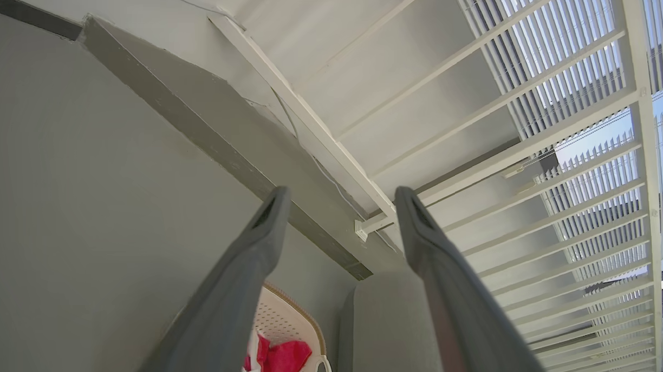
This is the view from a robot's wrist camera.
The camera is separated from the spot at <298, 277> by 77 cm.
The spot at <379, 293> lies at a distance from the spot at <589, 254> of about 108 cm.
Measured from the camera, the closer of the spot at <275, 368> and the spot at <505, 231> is the spot at <275, 368>.
